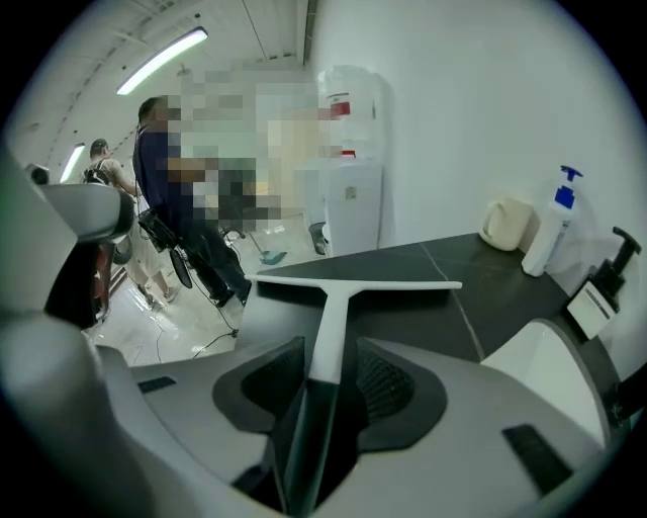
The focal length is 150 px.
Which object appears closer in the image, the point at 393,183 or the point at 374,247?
the point at 393,183

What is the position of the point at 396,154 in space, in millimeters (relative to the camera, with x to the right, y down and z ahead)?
(294, -437, 511)

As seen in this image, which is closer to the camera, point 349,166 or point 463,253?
point 463,253

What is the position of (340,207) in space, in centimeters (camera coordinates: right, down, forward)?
(7.9, -27.3, 74.6)

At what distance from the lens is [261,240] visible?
2.177 metres

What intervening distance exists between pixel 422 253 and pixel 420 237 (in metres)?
0.380

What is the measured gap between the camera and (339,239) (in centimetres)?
85.9

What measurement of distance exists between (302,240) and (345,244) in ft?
3.933

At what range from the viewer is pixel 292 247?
6.202 feet

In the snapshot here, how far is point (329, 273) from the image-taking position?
20.1cm

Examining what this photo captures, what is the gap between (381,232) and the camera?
82.4cm

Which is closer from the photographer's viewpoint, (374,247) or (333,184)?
(333,184)

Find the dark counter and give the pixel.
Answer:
(425, 265)

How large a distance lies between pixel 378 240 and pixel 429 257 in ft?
2.362

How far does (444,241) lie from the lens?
0.214 metres

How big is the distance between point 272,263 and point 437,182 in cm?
162.7

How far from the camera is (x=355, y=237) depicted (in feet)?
2.805

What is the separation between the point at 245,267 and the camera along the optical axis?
69.88 inches
